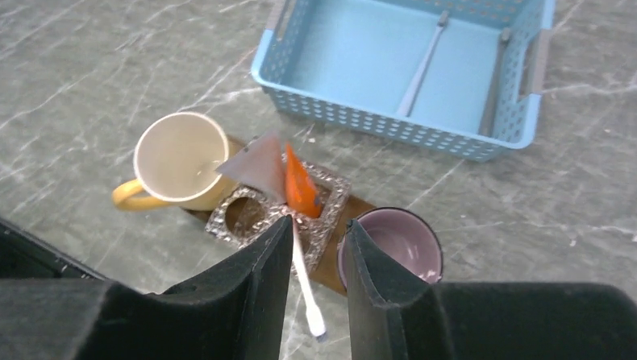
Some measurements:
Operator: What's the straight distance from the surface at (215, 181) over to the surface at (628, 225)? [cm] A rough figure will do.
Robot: Best guess: 46 cm.
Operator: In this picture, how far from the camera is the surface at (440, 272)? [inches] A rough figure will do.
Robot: It's roughly 11 in from the lens.
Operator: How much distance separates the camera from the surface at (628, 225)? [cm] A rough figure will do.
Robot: The depth is 39 cm.
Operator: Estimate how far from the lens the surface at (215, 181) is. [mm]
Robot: Depth: 295 mm.
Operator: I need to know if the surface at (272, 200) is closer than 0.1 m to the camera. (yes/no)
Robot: No.
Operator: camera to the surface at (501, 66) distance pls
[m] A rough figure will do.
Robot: About 0.44 m from the camera.
